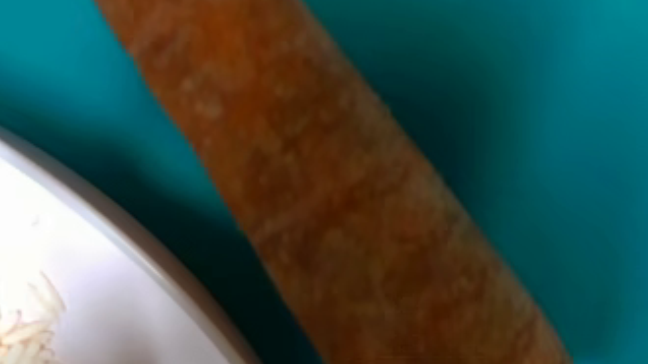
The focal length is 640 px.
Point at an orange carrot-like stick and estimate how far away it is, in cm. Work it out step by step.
Position in the image: (434, 339)
Edge pixels: (260, 253), (419, 152)
Size in pixels = sqrt((419 - 260)^2 + (253 - 152)^2) = 188 px
Physical size: about 2.3 cm
Depth = focal length * physical size / size in pixels = 640 * 2.3 / 188 = 7.8 cm
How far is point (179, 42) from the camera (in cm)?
7.1
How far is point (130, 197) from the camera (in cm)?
9.7
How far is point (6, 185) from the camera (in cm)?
9.3
